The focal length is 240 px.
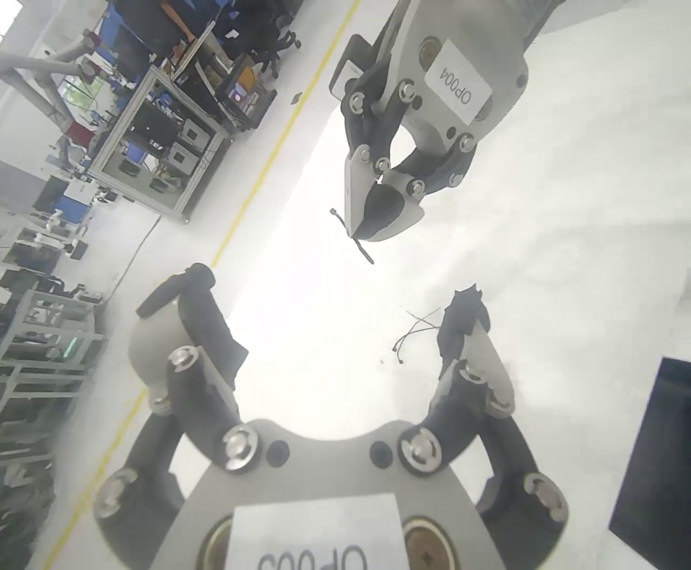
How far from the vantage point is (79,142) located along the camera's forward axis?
2.45 metres

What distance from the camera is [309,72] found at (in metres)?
2.40

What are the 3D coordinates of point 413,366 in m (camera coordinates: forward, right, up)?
(0.296, 0.099, -0.102)

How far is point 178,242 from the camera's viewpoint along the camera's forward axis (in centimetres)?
280.7

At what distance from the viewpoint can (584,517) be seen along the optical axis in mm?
186

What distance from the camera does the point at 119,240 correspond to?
13.519 feet

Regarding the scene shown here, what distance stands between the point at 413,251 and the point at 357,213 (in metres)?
0.22

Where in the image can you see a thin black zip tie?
[353, 241]

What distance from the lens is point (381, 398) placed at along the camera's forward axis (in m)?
0.30

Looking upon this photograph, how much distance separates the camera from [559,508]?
0.06m

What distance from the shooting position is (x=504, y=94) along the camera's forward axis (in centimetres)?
13.0

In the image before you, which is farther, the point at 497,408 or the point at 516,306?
the point at 516,306

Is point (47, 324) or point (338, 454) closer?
point (338, 454)

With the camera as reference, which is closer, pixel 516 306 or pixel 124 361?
pixel 516 306

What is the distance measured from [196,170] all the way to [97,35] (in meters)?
1.51

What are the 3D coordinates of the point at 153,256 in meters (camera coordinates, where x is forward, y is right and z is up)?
(3.099, -2.301, 0.340)

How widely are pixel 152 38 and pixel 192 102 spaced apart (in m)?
0.54

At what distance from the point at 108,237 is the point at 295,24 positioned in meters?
4.57
